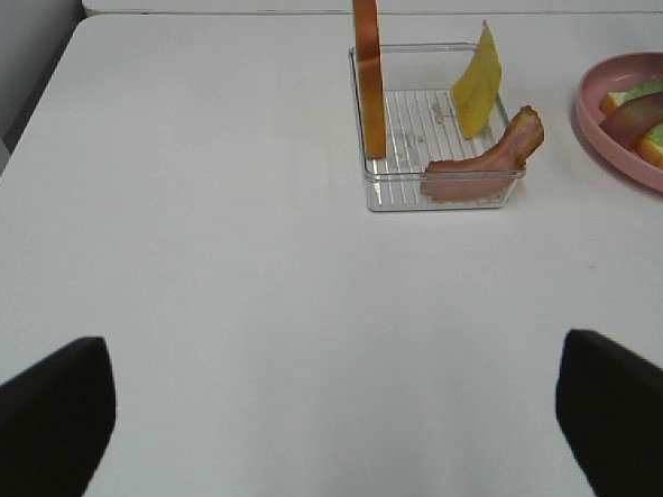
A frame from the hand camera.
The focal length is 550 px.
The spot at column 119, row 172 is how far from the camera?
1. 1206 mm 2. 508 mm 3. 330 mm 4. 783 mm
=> 2
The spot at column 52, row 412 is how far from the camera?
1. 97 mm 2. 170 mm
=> 1
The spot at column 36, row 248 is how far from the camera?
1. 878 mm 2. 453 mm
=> 2
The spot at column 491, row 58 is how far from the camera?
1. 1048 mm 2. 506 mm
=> 2
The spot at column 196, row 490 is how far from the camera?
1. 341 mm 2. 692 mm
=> 1
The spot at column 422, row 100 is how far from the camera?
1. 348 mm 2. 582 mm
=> 2
